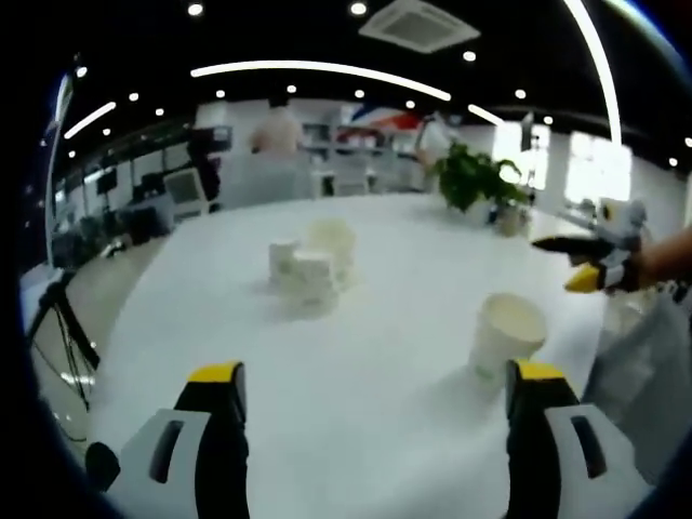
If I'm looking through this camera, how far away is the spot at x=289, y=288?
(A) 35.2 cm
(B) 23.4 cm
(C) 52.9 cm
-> (A) 35.2 cm
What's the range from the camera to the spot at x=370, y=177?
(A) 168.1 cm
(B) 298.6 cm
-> (B) 298.6 cm
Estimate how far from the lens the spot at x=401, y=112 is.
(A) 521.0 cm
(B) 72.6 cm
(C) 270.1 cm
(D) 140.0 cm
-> (A) 521.0 cm
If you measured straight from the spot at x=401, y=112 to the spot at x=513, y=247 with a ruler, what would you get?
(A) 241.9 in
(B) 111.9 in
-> (A) 241.9 in
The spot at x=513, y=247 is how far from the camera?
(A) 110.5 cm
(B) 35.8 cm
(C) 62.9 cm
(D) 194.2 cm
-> (C) 62.9 cm
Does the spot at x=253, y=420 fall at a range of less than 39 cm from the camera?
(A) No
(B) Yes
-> (B) Yes
